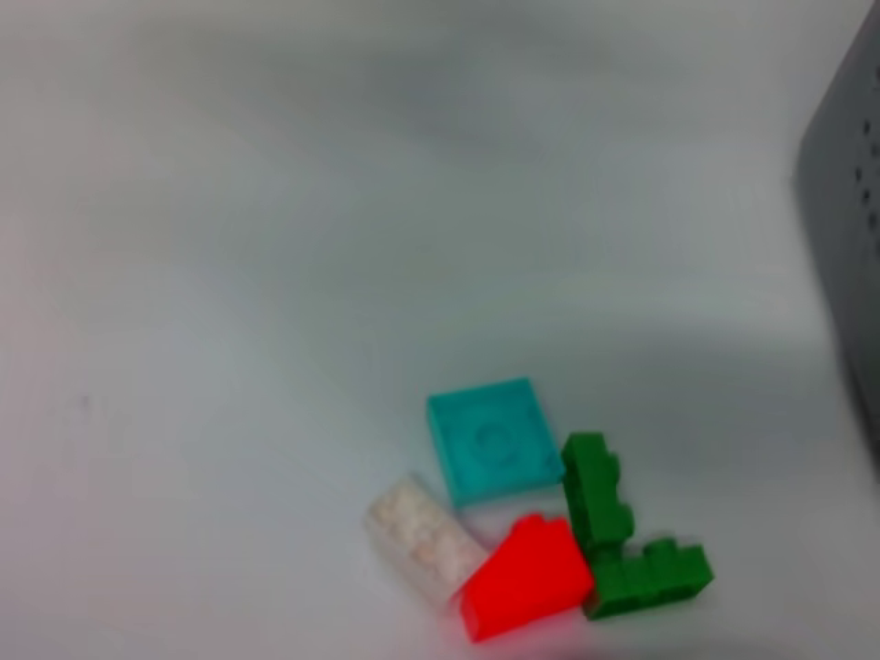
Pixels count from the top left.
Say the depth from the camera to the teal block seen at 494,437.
9.1 in
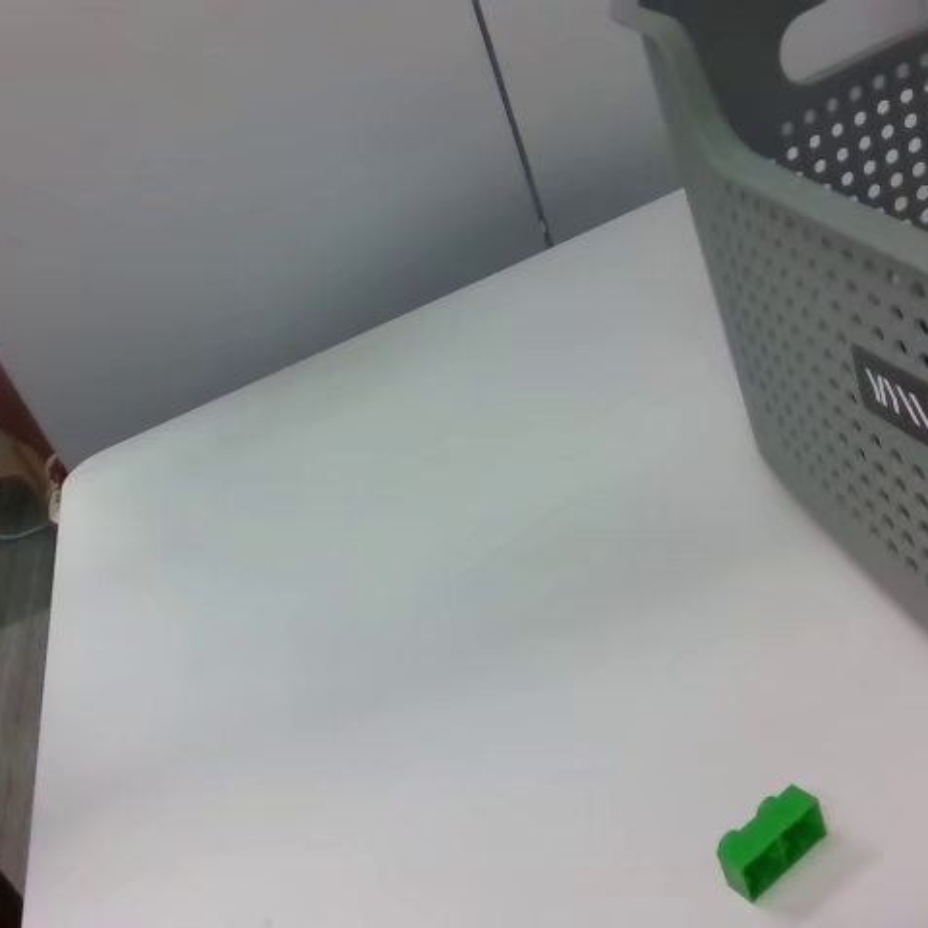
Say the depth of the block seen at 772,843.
13.0 in
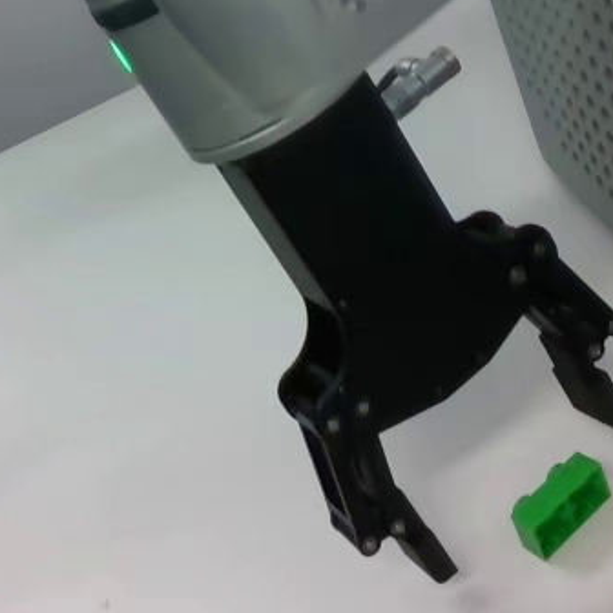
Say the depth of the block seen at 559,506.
13.4 in
